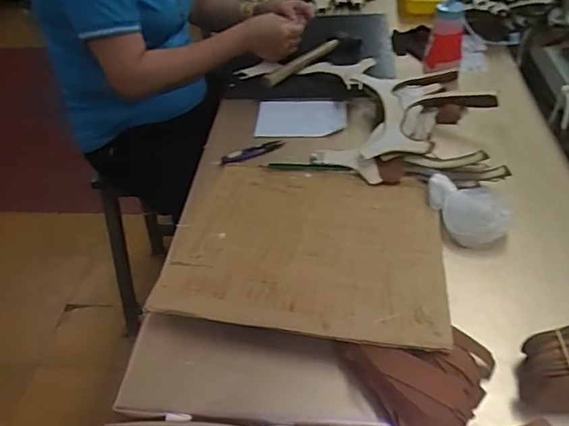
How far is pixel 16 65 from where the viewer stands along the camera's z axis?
63.68 inches

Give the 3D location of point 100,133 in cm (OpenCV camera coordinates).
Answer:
(-33.6, -14.6, 92.4)

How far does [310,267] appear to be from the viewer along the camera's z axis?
1.817 feet

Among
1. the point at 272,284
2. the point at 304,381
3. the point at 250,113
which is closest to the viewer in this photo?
the point at 304,381

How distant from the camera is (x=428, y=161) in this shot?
2.176ft

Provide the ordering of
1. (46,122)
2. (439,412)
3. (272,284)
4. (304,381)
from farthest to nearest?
(46,122) > (272,284) > (304,381) > (439,412)

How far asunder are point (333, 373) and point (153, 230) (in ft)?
3.579

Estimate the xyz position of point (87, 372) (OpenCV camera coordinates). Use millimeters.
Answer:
(-485, 393, 1243)

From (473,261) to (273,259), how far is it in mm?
228

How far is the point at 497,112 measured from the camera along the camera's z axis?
0.766m

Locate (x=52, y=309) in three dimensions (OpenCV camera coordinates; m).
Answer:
(-0.641, 0.268, 1.395)

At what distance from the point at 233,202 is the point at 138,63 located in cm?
33.7

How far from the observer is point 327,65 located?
83.0 cm

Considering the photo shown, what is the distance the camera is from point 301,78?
2.731 feet

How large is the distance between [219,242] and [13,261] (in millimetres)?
1128

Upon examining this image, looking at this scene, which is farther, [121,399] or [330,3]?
[330,3]

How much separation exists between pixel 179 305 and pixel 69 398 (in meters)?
0.859

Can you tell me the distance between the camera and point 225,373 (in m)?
0.499

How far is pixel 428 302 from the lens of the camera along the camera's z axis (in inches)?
19.63

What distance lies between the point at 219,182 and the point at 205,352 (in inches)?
10.43

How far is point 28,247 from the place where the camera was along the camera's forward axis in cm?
151.4

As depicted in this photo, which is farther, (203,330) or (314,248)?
(314,248)
